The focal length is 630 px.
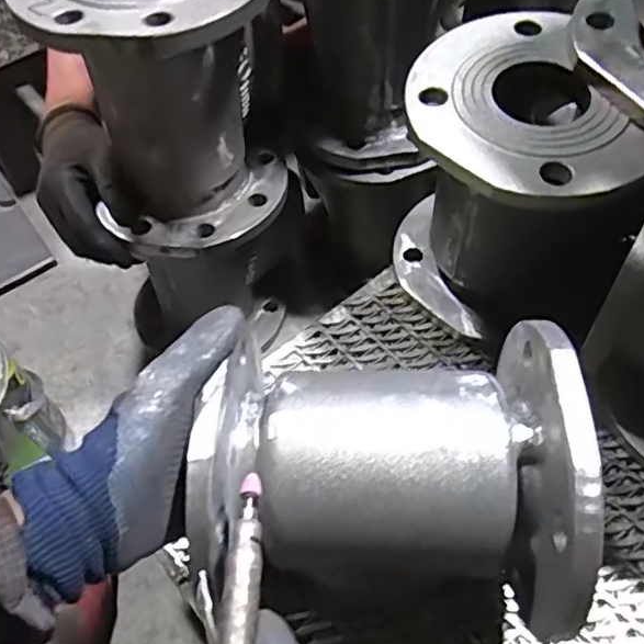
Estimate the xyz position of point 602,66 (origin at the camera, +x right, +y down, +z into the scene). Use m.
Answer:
(0.184, -0.167, 0.421)

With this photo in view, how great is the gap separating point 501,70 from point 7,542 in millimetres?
412

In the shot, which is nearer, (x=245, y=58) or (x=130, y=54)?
(x=130, y=54)

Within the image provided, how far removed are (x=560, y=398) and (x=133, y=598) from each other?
1.676 feet

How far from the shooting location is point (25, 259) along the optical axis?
0.900 meters

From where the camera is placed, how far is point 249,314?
0.810 meters

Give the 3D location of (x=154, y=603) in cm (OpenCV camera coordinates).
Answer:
(-17.3, 29.0, 63.8)

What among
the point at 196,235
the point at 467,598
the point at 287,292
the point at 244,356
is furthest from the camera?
the point at 287,292

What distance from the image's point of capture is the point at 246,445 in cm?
35.5

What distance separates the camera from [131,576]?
647 millimetres

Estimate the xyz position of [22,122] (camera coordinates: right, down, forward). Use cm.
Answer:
(-45.8, -30.4, 95.7)

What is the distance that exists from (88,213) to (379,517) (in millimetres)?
406

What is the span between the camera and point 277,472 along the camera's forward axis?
33.3 centimetres

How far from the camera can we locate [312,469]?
1.098 ft

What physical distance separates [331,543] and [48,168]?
430mm

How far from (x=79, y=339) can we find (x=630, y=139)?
688mm

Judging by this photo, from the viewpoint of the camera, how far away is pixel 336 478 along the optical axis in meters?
0.333

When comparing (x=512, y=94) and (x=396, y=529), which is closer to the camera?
(x=396, y=529)

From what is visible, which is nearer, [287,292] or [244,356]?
[244,356]

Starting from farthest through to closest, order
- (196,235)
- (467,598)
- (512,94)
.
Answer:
(196,235), (512,94), (467,598)

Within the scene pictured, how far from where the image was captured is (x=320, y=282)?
0.832 metres

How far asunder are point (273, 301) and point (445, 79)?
43.1 centimetres

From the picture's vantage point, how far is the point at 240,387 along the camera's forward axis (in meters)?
0.382
